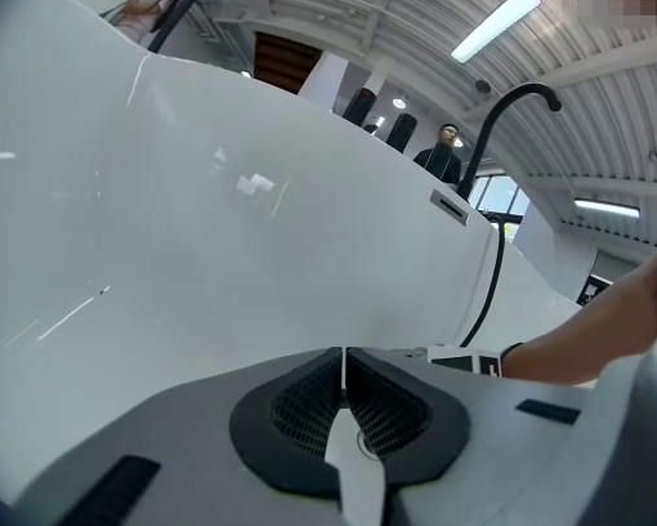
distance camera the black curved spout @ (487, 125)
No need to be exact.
approximately 12 inches
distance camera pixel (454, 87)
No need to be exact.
approximately 76 inches
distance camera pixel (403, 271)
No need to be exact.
approximately 15 inches
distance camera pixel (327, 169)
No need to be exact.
approximately 12 inches
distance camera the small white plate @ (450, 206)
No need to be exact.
approximately 14 inches
